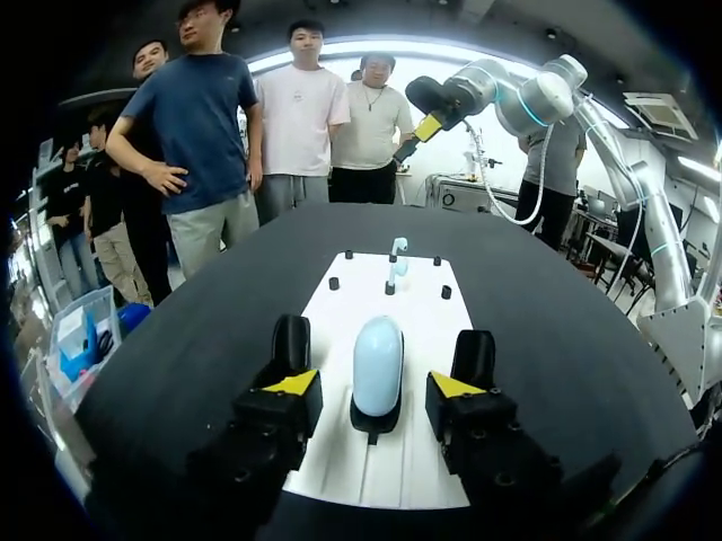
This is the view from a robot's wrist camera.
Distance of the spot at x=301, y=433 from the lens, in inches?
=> 2.9 in
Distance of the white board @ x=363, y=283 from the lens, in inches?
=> 10.6 in
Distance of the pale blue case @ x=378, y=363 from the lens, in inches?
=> 4.0 in
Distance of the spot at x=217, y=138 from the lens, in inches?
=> 21.2 in
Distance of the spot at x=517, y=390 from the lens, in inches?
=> 5.9 in
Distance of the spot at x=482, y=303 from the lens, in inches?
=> 10.0 in
